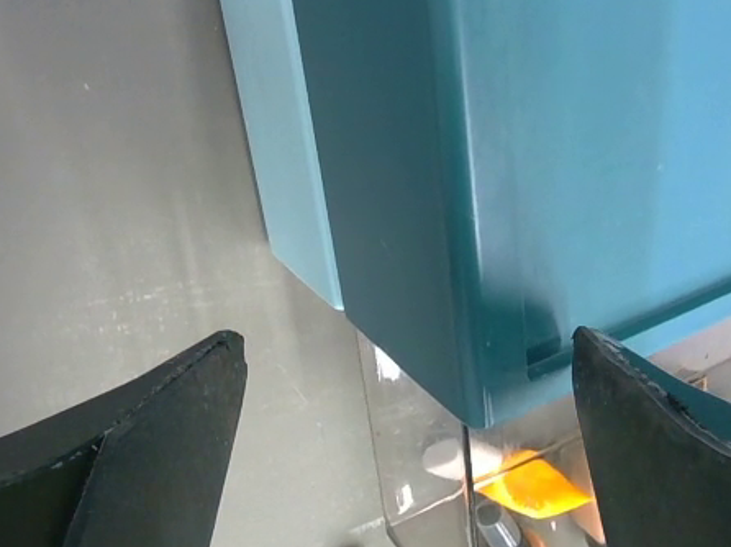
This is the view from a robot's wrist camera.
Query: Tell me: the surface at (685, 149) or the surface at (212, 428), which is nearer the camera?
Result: The surface at (212, 428)
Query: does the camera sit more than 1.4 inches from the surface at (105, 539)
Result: Yes
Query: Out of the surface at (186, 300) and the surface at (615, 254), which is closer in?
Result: The surface at (615, 254)
